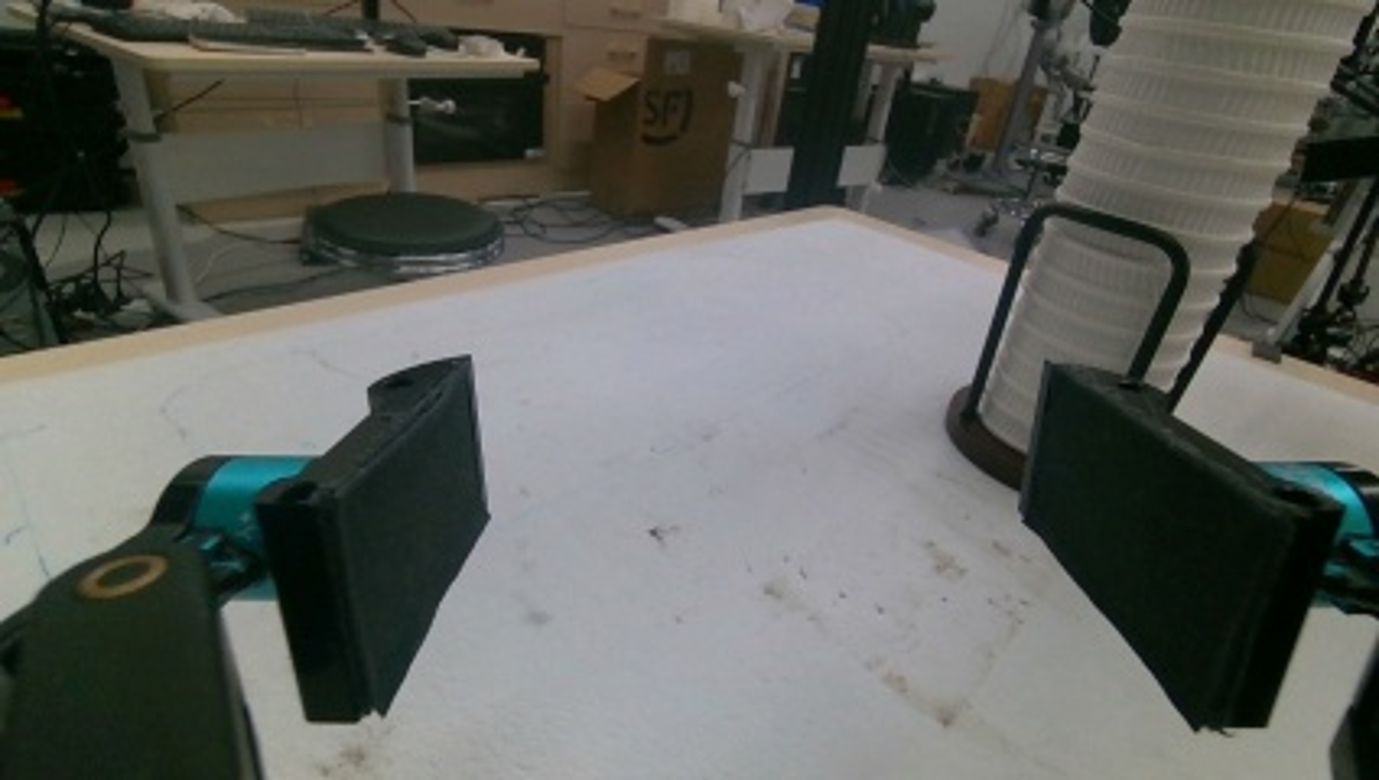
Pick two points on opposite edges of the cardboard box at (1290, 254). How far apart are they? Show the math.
Actual size ≈ 37.9 cm
Opposite edges: (1284, 301), (1298, 201)
Size in pixels = √((1298 − 1284)² + (301 − 201)²) = 101 px
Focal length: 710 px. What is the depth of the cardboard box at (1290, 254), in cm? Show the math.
Distance from the camera = focal length × actual size ÷ size in pixels = 710 × 37.9 ÷ 101 = 266.4 cm
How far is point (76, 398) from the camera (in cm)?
30.9
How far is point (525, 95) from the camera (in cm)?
269.1
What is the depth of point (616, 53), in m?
2.83
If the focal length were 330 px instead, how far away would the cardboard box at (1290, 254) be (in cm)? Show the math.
Distance from the camera = focal length × actual size ÷ size in pixels = 330 × 37.9 ÷ 101 = 123.8 cm
